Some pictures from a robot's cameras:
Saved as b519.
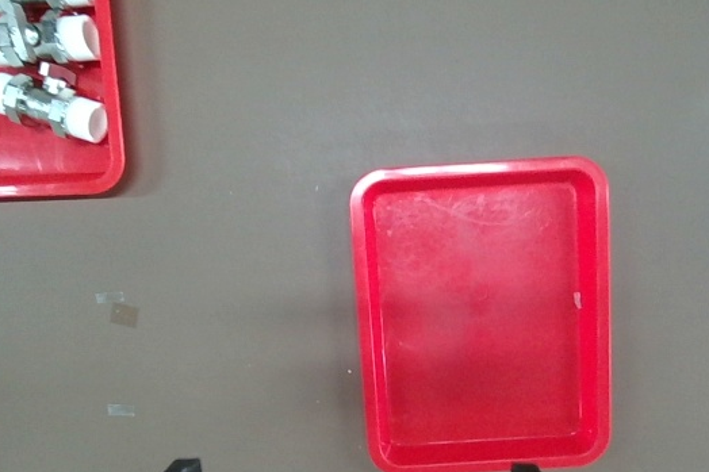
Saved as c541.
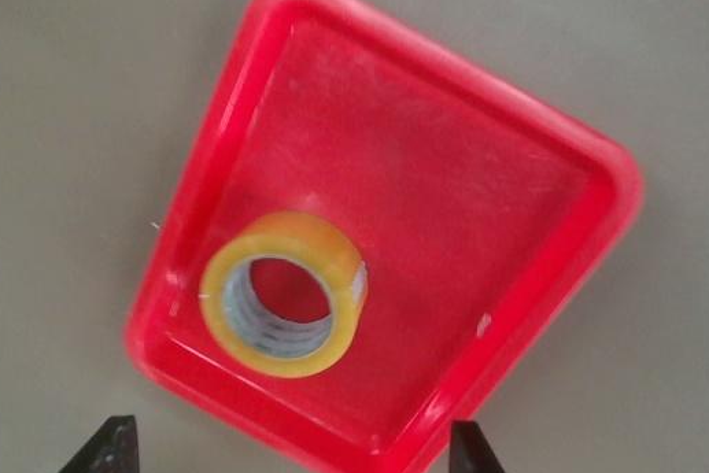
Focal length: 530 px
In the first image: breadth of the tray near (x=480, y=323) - 26.6 cm
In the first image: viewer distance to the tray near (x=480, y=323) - 57.8 cm
